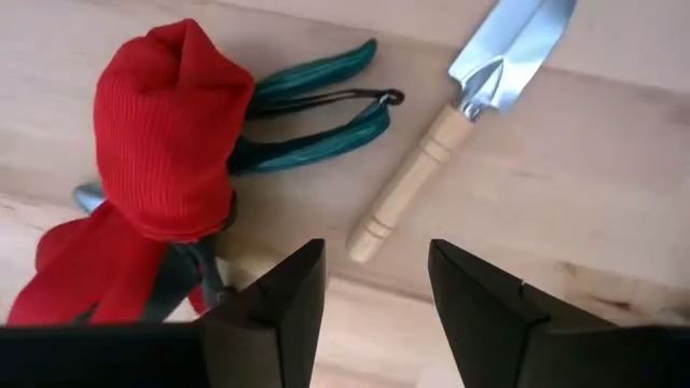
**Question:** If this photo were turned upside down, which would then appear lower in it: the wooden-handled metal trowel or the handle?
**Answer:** The wooden-handled metal trowel

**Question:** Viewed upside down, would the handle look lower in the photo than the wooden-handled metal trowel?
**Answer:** No

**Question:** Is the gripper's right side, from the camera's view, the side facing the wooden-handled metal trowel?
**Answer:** Yes

